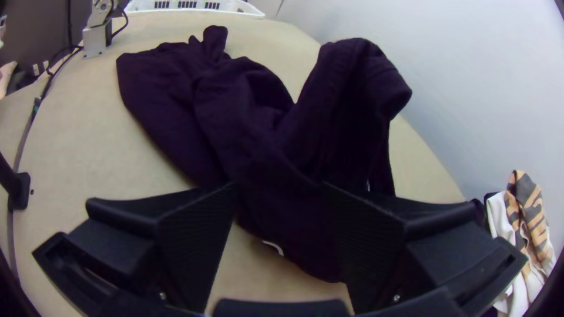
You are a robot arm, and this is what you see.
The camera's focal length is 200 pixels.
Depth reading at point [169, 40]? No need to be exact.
~36 centimetres.
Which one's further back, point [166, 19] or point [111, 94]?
Point [166, 19].
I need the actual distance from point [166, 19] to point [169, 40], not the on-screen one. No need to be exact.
~18 centimetres.
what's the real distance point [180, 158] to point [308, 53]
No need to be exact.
~48 centimetres.
